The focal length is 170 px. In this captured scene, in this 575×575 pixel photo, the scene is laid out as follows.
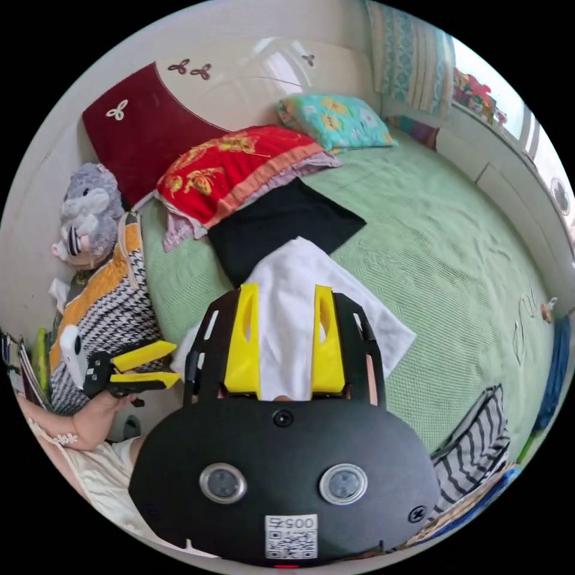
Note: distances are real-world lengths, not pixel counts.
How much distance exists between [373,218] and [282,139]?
1.129 ft

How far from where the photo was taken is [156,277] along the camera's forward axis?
0.317m

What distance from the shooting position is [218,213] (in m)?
0.356

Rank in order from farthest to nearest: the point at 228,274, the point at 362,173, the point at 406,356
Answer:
1. the point at 362,173
2. the point at 228,274
3. the point at 406,356

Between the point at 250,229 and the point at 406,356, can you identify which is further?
the point at 250,229

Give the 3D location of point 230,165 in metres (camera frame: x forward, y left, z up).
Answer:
(0.340, 0.149, 0.315)

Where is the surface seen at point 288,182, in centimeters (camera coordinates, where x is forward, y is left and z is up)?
(36.1, 0.2, 26.2)

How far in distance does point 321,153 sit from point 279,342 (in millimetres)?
522

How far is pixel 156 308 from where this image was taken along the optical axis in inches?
12.05

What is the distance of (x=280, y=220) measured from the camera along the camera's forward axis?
1.072ft

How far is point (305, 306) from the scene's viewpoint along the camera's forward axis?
0.245m

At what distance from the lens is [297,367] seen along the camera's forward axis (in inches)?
8.83

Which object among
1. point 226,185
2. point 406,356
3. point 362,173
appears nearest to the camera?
point 406,356

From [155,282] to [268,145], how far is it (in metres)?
0.452

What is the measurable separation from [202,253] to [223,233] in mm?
64

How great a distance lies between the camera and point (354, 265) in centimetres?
28.5

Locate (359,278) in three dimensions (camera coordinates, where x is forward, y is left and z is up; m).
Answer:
(0.273, -0.121, 0.020)

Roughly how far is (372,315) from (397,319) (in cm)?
4.5

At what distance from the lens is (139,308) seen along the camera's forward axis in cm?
36.1

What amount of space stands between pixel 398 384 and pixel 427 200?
1.651 feet

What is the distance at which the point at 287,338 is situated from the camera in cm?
23.4

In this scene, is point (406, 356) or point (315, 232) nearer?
point (406, 356)

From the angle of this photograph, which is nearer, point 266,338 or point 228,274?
point 266,338
